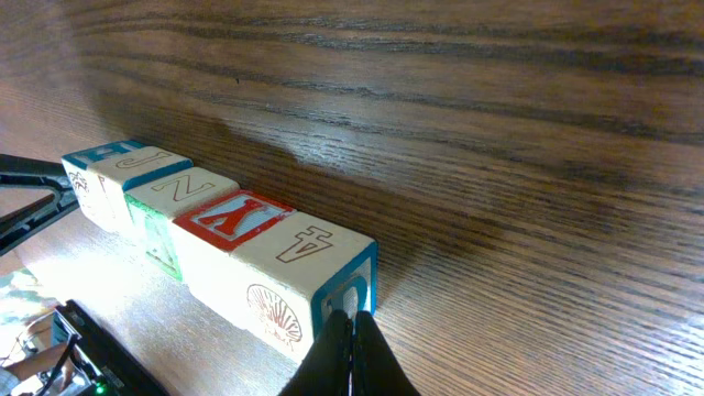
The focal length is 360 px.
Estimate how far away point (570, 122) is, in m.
0.064
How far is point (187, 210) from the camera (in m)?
0.118
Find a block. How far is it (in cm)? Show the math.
Pixel: (169, 196)
Opposite edges: (145, 250), (196, 167)
Apparent span = √((196 − 145)² + (250 − 167)²) = 97 px
Actual span ≈ 3.6 cm
Distance from the camera = focal length × actual span ÷ apparent span = 360 × 3.6 ÷ 97 = 13.4 cm
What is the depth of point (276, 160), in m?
0.118
